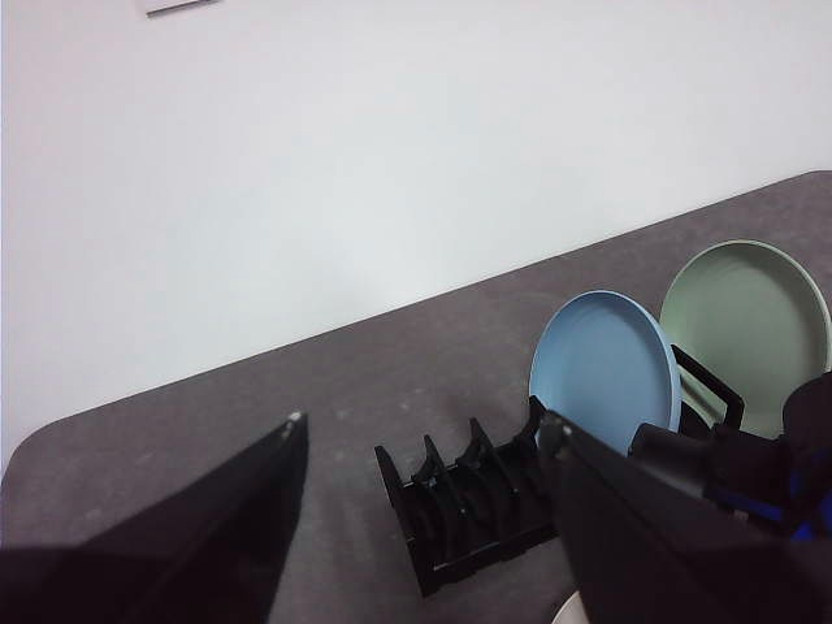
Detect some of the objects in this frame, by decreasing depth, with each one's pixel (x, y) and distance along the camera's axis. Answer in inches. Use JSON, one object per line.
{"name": "green plate", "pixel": [750, 313], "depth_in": 23.4}
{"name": "black dish rack", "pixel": [477, 510], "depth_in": 22.6}

